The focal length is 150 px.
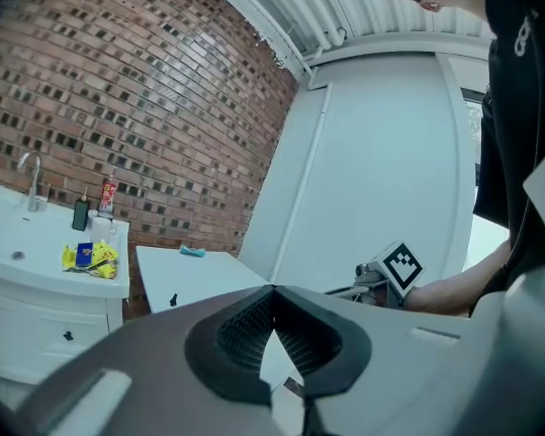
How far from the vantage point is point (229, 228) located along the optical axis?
115.5 cm

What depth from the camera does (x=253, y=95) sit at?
0.96m

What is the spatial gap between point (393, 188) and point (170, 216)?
1.29 meters

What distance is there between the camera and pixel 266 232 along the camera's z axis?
1.18m

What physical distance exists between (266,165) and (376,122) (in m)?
0.90

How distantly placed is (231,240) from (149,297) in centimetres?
83.7

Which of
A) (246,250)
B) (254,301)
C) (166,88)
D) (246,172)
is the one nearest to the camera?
(254,301)

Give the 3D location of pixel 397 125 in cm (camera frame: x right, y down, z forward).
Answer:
(79.4, -58.0, 70.8)

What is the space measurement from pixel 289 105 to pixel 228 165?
898mm

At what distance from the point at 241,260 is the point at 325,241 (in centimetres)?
73.7

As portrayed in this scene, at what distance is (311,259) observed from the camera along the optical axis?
919 millimetres

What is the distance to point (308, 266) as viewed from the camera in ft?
3.02

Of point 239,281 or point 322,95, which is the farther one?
point 322,95

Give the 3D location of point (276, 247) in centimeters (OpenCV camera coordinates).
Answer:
(2.9, 21.4, 110.1)

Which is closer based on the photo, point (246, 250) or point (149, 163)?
point (149, 163)

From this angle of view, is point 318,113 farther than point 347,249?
Yes

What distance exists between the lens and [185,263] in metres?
0.69

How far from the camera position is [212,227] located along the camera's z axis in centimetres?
104.9

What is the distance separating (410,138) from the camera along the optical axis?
2.165 ft

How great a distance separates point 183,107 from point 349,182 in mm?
1073

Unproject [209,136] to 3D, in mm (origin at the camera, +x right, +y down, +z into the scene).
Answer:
(-394, -511, 848)

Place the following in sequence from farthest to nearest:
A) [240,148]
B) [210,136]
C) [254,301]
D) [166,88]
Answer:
[240,148] > [210,136] > [166,88] > [254,301]

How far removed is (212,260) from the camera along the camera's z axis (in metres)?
0.85
